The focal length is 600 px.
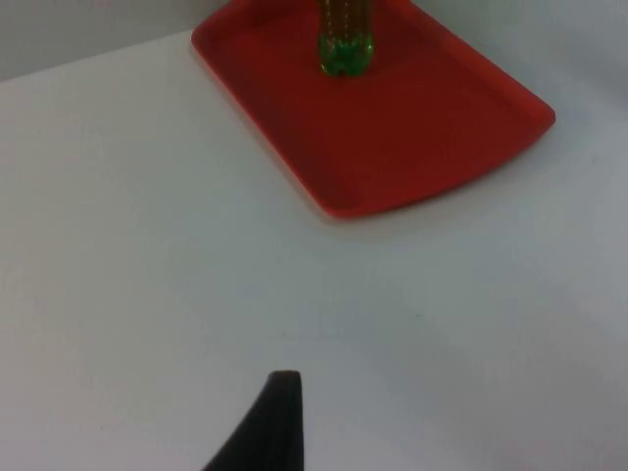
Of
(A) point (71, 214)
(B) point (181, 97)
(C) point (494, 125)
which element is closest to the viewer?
(A) point (71, 214)

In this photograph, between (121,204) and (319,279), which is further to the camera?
(121,204)

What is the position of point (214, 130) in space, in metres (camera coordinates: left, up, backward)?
(0.105, 0.117, -0.610)

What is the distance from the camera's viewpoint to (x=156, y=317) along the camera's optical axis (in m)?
0.469

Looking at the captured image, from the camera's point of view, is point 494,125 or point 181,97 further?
point 181,97

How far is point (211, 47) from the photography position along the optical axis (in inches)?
27.16

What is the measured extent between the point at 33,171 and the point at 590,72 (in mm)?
579

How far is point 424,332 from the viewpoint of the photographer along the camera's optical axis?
1.484ft

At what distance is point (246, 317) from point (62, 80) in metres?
0.391

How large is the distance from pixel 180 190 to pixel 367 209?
176 mm

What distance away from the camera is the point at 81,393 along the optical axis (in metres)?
0.430

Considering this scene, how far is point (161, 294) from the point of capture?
0.483m

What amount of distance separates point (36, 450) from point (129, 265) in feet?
0.520

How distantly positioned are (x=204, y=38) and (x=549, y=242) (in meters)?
0.440

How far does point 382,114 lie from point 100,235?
296 mm

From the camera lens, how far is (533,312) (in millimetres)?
460

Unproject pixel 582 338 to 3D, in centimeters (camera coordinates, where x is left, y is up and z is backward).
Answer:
(-19.4, -6.7, -44.5)

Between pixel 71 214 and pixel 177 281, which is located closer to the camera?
pixel 177 281

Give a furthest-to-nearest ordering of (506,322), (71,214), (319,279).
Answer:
(71,214), (319,279), (506,322)

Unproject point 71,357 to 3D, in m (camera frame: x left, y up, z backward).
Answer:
(0.183, -0.082, -0.449)

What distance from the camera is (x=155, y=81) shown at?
2.187ft

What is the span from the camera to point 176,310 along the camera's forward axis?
1.550 ft

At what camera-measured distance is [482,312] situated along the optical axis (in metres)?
0.462
